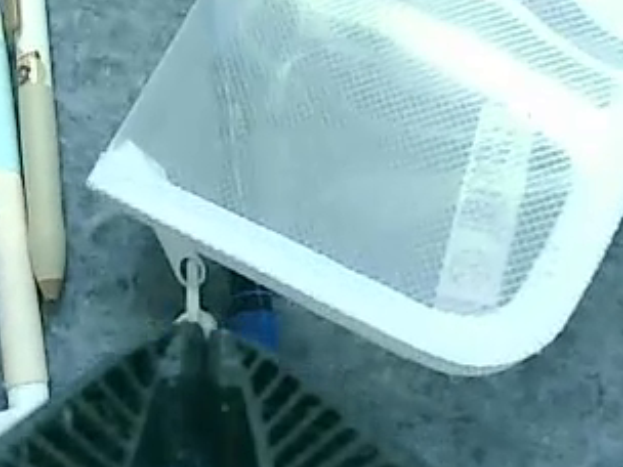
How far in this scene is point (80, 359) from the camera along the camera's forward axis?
26.4cm

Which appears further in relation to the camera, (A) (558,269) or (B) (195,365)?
(A) (558,269)

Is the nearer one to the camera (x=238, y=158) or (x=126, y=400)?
(x=126, y=400)

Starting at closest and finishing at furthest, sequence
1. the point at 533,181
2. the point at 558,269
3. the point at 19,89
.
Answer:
1. the point at 558,269
2. the point at 533,181
3. the point at 19,89

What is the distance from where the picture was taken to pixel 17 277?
0.27m

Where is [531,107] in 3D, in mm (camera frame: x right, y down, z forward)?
(59, -34, 249)

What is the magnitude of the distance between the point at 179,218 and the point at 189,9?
8.7 cm

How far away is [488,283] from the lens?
23.8 cm

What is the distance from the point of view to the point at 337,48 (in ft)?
0.88

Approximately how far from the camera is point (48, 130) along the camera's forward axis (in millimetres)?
277

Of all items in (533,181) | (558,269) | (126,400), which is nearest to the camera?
(126,400)

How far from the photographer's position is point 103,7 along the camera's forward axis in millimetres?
291

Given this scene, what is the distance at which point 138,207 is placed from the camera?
230 mm

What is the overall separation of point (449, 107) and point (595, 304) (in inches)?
2.54

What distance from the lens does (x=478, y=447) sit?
0.23 meters

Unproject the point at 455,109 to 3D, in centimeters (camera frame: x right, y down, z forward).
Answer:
(4.0, -3.4, 25.5)

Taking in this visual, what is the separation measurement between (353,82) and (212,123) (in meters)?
0.04

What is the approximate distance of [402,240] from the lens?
249mm

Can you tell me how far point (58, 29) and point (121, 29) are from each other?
0.02 metres

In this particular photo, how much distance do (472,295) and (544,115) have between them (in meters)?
0.05

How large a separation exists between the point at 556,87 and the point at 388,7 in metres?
0.05

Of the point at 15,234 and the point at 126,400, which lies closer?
the point at 126,400

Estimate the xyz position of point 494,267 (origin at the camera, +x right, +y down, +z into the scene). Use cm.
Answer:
(4.7, 0.8, 23.8)
